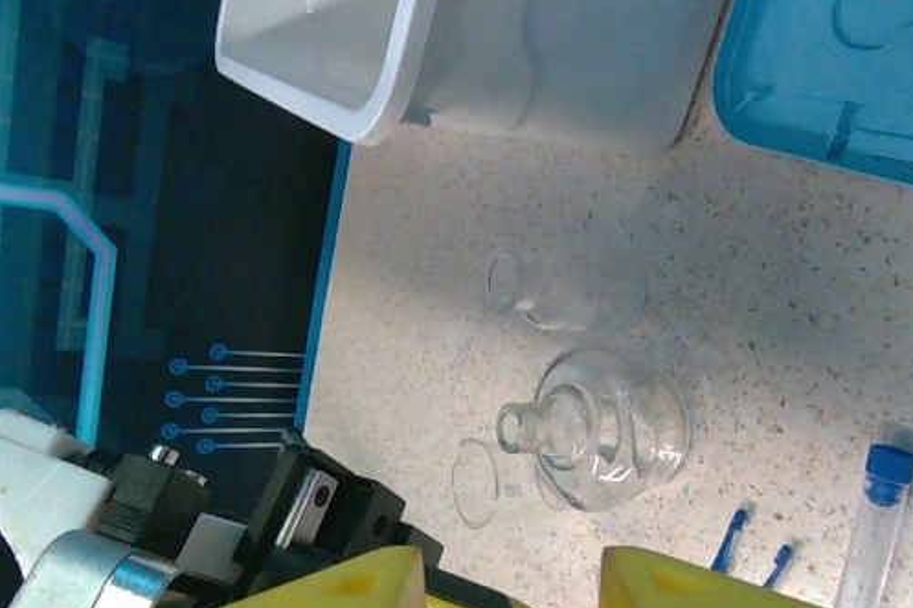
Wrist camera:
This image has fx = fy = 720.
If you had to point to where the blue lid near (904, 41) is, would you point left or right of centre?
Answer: right
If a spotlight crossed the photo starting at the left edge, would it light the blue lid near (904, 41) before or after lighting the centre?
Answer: after
